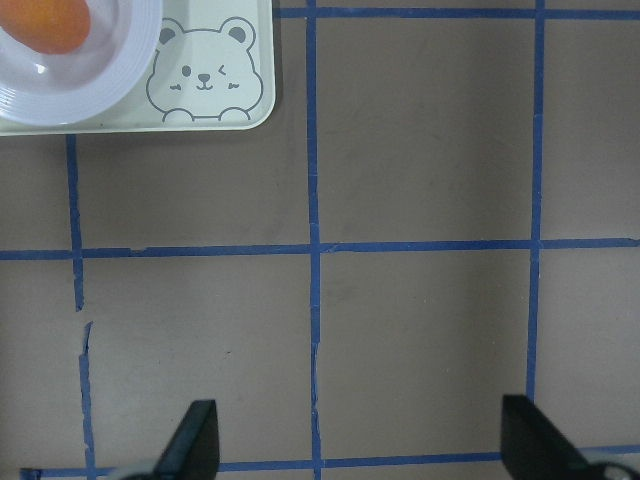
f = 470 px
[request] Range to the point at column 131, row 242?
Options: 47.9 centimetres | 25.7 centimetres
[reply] 47.9 centimetres
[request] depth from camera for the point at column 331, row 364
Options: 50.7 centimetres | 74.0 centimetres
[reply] 50.7 centimetres
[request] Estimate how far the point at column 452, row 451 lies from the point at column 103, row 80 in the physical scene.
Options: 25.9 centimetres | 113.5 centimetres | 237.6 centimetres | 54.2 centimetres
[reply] 54.2 centimetres
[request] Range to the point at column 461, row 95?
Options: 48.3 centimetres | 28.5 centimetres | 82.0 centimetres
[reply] 48.3 centimetres
